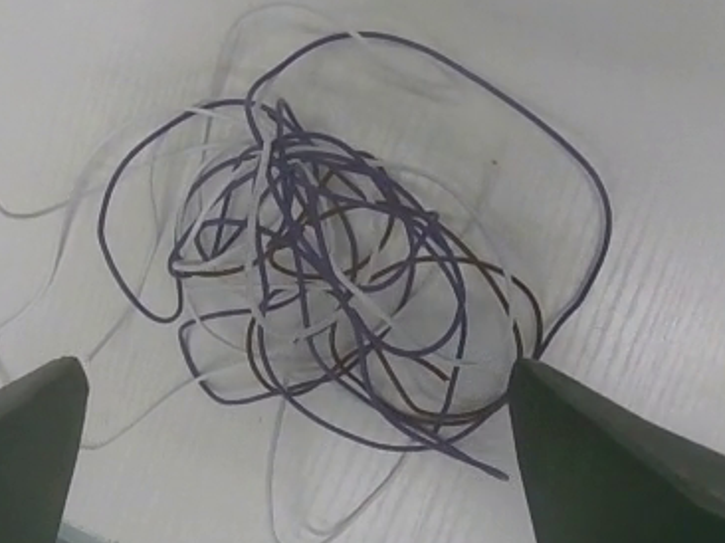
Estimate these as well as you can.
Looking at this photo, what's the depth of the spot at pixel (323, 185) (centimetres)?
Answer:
29.9 centimetres, roughly.
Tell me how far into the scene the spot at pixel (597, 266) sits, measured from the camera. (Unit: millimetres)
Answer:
I'd say 288 millimetres.
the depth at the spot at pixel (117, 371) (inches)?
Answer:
It's roughly 12.2 inches from the lens.
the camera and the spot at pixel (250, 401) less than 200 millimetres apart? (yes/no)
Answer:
no
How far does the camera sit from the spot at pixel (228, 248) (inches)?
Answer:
That's 12.0 inches.
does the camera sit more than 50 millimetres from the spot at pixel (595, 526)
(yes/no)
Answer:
yes
